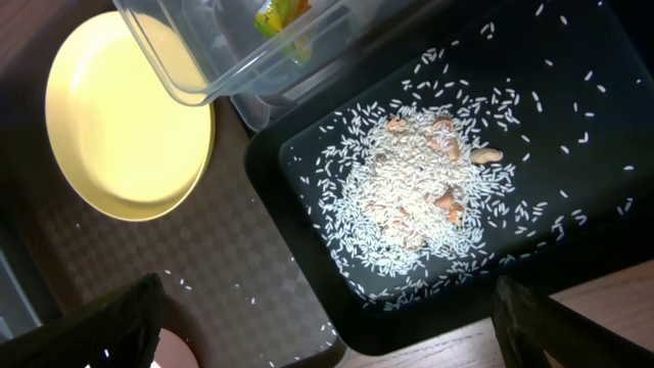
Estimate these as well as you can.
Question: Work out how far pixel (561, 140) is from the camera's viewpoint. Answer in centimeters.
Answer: 22.2 centimetres.

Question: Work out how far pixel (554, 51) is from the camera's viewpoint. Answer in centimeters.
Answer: 21.6 centimetres.

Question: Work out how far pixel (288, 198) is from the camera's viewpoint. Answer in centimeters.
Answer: 27.8 centimetres.

